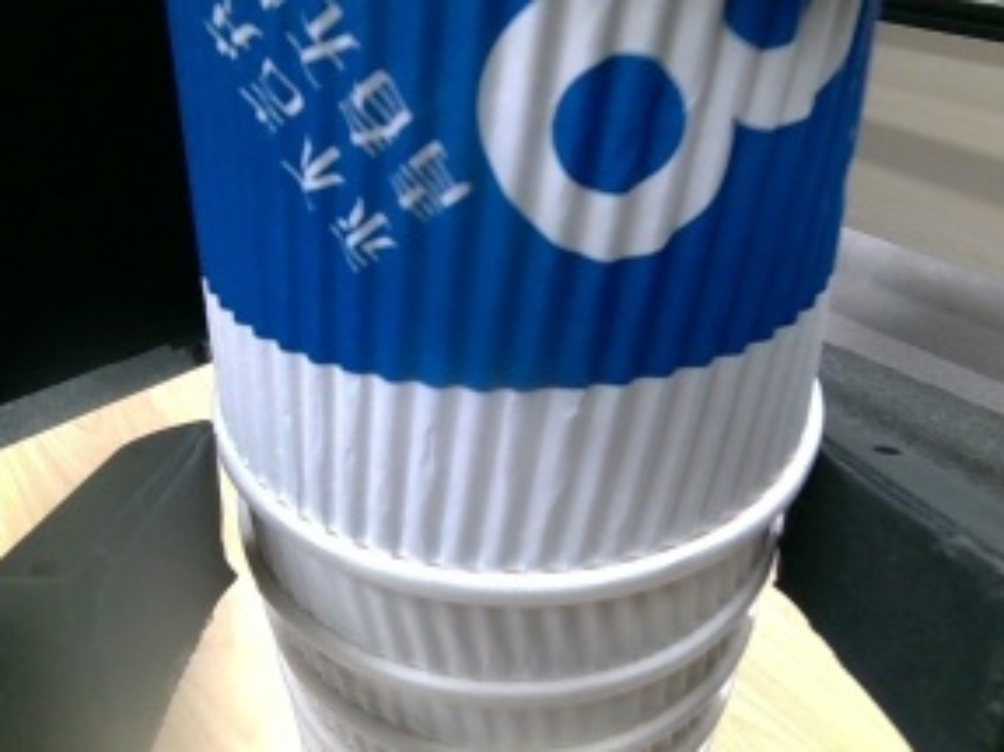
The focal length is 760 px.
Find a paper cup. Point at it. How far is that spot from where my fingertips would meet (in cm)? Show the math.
Where the fingertips would meet: at (492, 462), depth ≈ 11.2 cm
Paper cup: at (519, 187), depth ≈ 4.7 cm
Ahead = object depth - fingertip depth = 4.7 - 11.2 = -6.5 cm
Right of the fingertips ≈ -0.3 cm
Down from the fingertips ≈ -2.1 cm
Straight-line distance = sqrt(ahead^2 + right^2 + down^2) = sqrt((-6.5)^2 + (-0.3)^2 + (-2.1)^2) = 6.8 cm
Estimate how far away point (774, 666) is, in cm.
36.0
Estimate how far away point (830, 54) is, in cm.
4.9
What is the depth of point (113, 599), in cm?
6.8
